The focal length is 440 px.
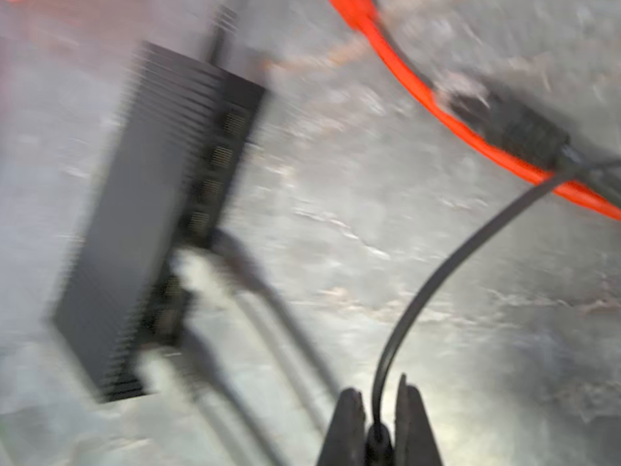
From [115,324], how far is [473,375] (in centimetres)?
15.2

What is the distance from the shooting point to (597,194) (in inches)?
4.17

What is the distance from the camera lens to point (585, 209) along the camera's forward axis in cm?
11.4

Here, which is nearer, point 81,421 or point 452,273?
point 452,273

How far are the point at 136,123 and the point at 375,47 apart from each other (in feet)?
0.407

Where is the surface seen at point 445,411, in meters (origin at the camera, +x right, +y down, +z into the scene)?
(0.042, 0.050, 0.138)

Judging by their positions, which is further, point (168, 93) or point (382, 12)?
point (168, 93)

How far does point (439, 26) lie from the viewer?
14.6 centimetres

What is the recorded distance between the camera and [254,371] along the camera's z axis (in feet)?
0.628

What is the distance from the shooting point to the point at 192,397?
192 mm

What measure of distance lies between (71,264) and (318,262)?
0.137m

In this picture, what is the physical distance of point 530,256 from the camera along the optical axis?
0.123 metres

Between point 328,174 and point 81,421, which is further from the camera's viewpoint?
point 81,421

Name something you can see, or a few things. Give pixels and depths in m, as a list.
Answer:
- black ribbed switch (150,207): 0.203 m
- small black plug (378,456): 0.088 m

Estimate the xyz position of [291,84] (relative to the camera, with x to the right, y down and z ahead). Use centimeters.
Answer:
(-0.8, -6.3, 19.1)

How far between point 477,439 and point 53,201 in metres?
0.304

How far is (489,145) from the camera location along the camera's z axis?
0.128 meters

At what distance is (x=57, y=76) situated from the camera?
0.348 metres
